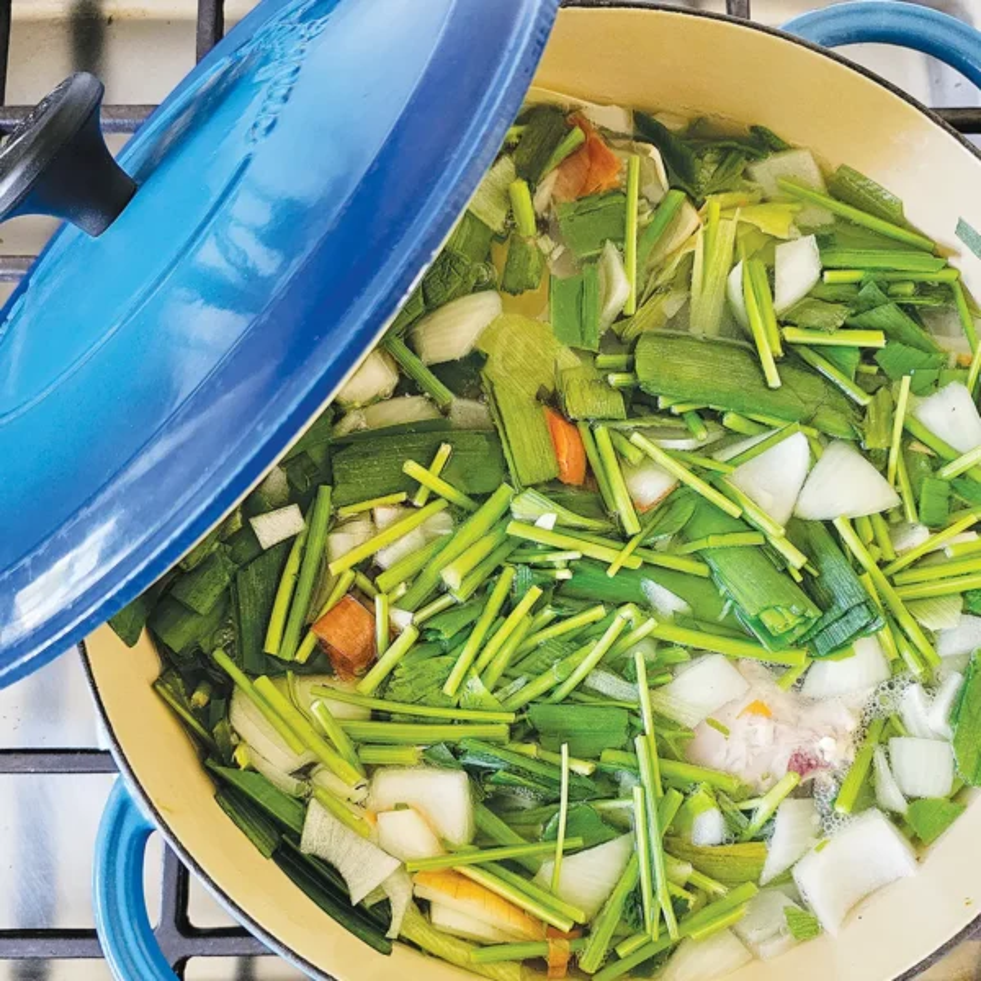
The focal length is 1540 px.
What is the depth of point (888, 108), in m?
0.43
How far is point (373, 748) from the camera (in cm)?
43.6
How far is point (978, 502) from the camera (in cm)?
45.5
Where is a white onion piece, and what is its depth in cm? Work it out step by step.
Pixel: (852, 867)
Endpoints: (808, 903), (898, 831)
Size in pixels = sqrt((898 - 808)**2 + (903 - 831)**2) = 115 px
True size ~ 3.3 cm
Depth = focal length * true size / size in pixels = 1540 * 3.3 / 115 = 44.2 cm
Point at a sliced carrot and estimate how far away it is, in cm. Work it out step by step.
Pixel: (476, 903)
Endpoints: (416, 875), (543, 934)
Size in pixels = sqrt((543 - 416)**2 + (934 - 875)**2) = 140 px
True size ~ 3.9 cm
Depth = focal length * true size / size in pixels = 1540 * 3.9 / 140 = 42.9 cm
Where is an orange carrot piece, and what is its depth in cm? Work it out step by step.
Pixel: (566, 448)
Endpoints: (553, 409), (579, 486)
Size in pixels = sqrt((579 - 553)**2 + (486 - 409)**2) = 81 px
True size ~ 2.4 cm
Depth = focal length * true size / size in pixels = 1540 * 2.4 / 81 = 45.6 cm
